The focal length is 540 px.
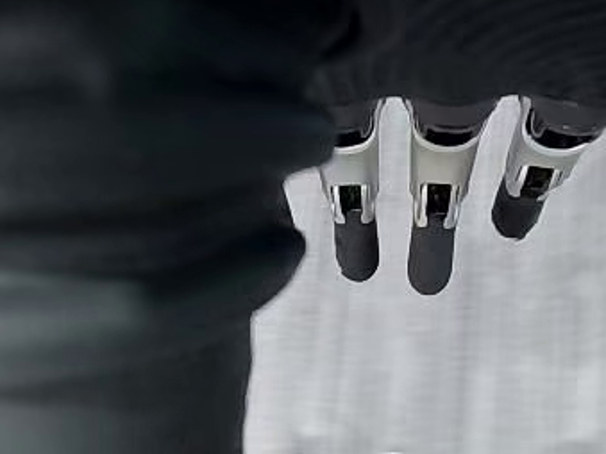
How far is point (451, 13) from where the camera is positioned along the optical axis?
0.065 m

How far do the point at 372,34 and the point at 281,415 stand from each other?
1.807 feet

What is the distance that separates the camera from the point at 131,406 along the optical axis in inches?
2.09

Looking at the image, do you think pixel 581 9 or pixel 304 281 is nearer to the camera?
pixel 581 9

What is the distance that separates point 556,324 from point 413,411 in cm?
16.5

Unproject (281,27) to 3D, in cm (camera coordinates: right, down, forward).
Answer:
(-0.2, -1.7, 5.1)

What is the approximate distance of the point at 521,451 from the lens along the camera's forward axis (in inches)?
17.92

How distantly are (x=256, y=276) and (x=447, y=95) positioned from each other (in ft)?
0.140

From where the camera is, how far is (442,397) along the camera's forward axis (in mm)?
502

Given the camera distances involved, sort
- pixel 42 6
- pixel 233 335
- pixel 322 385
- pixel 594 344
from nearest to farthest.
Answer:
pixel 42 6
pixel 233 335
pixel 594 344
pixel 322 385

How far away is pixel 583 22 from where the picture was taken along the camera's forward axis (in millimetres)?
67

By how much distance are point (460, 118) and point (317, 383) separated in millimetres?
487

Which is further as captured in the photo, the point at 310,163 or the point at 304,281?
the point at 304,281

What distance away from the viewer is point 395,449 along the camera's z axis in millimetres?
504

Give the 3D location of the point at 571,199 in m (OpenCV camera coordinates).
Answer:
(0.268, -0.030, 0.514)

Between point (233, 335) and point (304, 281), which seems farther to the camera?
point (304, 281)

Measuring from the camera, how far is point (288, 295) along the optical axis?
61.0cm

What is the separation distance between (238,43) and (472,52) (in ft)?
0.122

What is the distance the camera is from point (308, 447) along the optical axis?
543 mm

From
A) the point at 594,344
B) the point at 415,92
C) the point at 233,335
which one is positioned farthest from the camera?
the point at 594,344

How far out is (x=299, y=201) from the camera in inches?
25.34

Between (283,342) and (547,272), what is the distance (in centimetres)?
29.1

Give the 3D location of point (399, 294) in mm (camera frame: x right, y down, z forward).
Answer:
(101, 70, 556)
